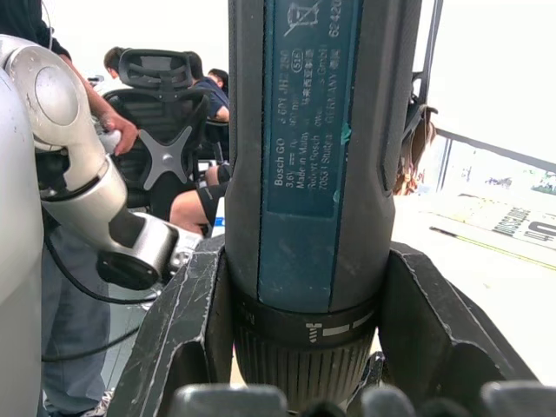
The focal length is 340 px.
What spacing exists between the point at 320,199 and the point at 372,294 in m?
0.028

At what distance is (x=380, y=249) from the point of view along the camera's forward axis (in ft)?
0.237

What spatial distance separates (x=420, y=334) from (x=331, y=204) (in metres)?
0.030

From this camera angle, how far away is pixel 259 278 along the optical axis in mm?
72

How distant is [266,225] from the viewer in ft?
0.222

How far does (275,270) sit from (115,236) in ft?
0.979

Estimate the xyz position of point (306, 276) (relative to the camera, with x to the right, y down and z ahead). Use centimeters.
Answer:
(0.6, 1.4, 7.0)

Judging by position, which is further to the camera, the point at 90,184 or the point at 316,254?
the point at 90,184

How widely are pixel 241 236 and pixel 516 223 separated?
66.9cm

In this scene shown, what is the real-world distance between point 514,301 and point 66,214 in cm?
52.1

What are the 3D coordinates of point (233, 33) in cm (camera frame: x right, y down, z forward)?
(-0.9, -3.3, 6.4)

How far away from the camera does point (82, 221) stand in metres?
0.301

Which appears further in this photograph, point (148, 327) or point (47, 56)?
point (47, 56)

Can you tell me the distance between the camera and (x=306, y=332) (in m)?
0.074

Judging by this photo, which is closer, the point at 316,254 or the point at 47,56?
the point at 316,254

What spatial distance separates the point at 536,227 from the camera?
0.579m

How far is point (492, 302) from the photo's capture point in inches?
17.09

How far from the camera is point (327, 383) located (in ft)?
0.271

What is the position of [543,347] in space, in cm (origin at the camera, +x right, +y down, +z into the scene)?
(28.4, 14.9, 36.5)

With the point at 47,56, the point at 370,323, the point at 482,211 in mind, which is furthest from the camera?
the point at 482,211

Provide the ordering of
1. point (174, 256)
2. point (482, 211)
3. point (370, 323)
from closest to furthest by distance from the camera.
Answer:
point (370, 323) → point (174, 256) → point (482, 211)

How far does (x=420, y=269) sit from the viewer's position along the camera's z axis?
71mm

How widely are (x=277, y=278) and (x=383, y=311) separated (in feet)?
0.099
